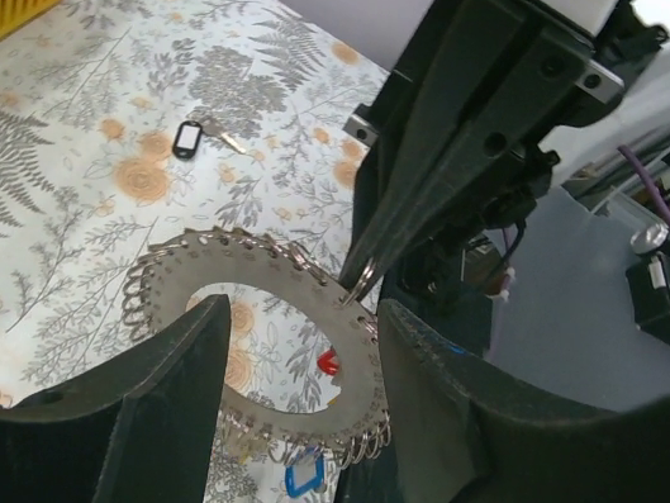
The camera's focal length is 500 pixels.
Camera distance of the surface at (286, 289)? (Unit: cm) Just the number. 21.3
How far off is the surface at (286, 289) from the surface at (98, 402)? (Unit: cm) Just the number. 14.5
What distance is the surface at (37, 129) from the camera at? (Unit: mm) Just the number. 378
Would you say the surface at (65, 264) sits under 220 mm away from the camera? No
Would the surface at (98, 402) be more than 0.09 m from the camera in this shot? No
